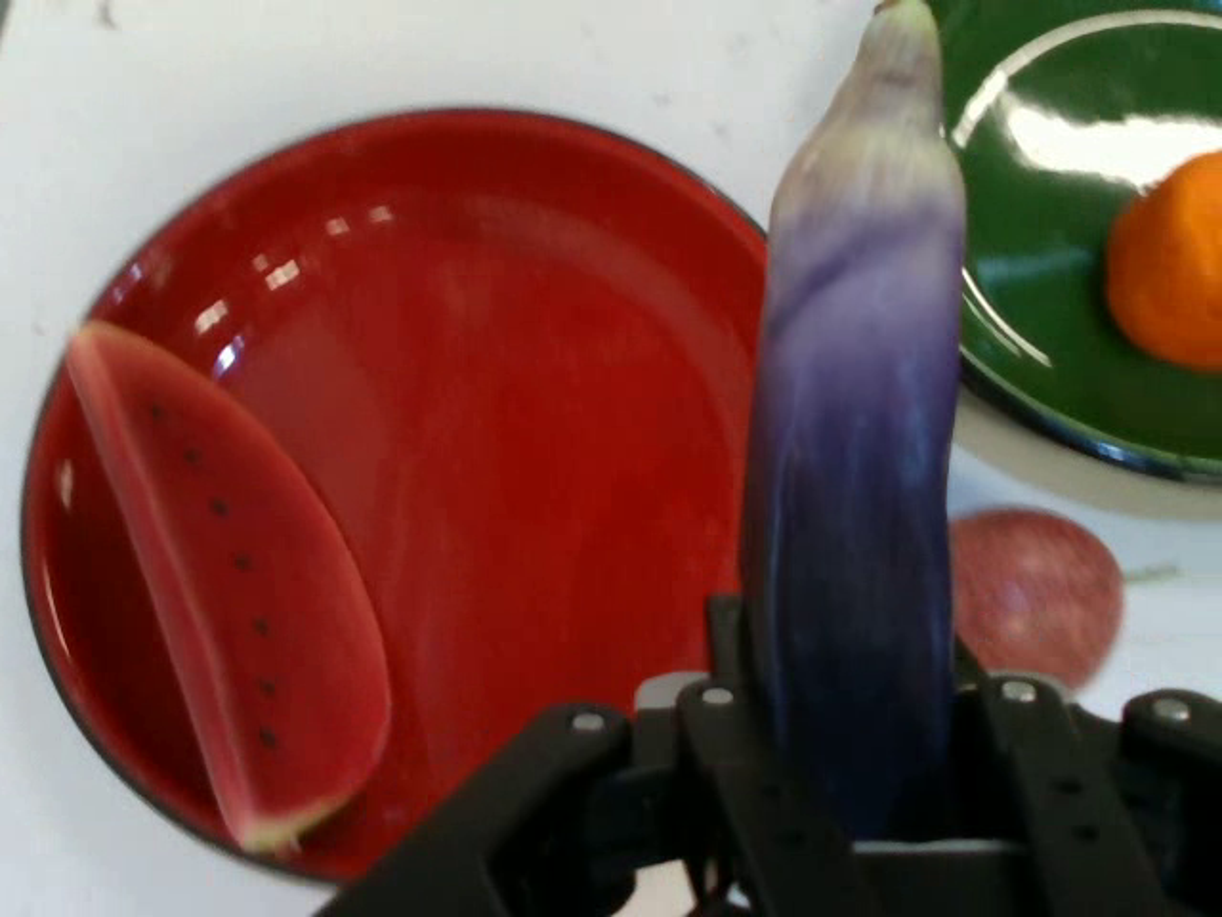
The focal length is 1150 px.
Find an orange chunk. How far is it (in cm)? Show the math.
Pixel: (1169, 258)
Edge pixels: (1162, 182), (1162, 360)
Size in the image = 360 − 182 = 178 px
Physical size ≈ 5.3 cm
Distance from the camera = focal length × physical size ÷ size in the image = 1150 × 5.3 ÷ 178 = 34.2 cm
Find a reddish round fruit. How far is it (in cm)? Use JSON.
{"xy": [1041, 595], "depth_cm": 30.1}
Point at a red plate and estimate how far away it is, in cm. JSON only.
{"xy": [518, 383], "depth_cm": 37.6}
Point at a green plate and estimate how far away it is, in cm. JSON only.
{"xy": [1041, 172], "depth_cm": 38.6}
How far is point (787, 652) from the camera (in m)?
0.144
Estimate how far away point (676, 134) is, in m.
0.405
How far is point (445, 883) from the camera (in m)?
0.103
